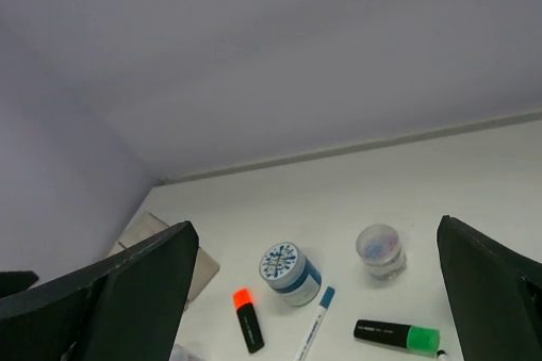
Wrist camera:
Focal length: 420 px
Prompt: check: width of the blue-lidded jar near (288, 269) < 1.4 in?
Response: no

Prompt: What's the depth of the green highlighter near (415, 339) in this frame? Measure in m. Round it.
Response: 0.47 m from the camera.

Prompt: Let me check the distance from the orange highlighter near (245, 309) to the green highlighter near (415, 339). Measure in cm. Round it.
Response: Estimated: 26 cm.

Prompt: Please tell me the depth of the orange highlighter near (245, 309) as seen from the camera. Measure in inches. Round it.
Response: Looks like 24 in.

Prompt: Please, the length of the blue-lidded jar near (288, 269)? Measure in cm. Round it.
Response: That's around 9 cm.

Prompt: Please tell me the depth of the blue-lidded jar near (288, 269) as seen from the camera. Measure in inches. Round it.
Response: About 22 in from the camera.

